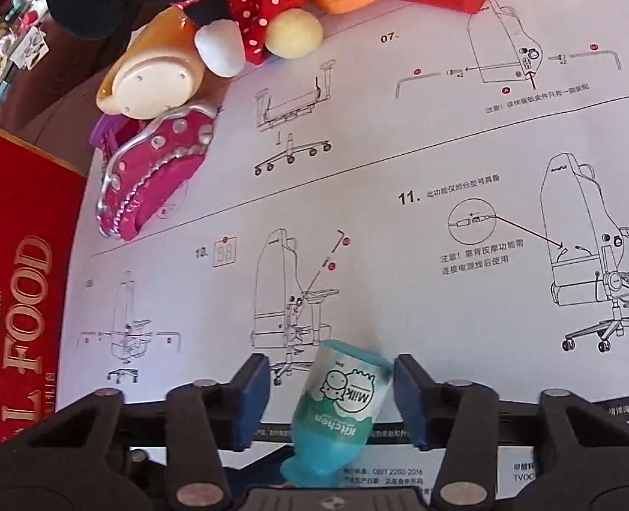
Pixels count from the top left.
camera range to the milk bottle located at [341, 409]: 0.134 meters
relative depth the spot at pixel [293, 77] wrt the spot at pixel [497, 351]: 0.113 meters
the spot at pixel [1, 317] camera distance: 0.306 meters
the sheet located at [442, 137] z distance from camera: 0.205 meters
